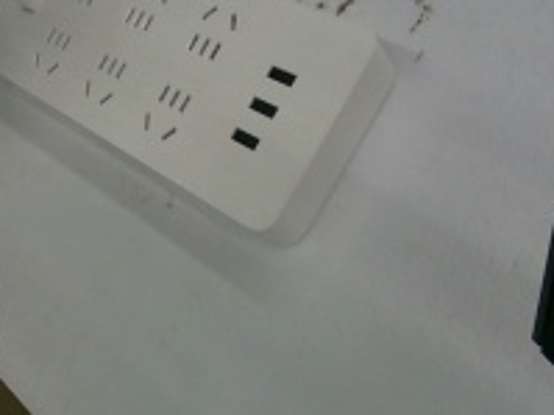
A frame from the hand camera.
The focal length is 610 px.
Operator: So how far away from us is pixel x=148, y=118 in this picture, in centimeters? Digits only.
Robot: 25.5
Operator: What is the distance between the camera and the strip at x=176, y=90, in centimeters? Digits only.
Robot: 25.3
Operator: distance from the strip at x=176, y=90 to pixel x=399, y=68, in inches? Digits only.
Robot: 3.6
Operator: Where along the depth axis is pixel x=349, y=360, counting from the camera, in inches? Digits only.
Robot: 9.0
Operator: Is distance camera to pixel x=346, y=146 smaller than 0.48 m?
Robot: Yes
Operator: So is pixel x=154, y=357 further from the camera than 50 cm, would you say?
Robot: No
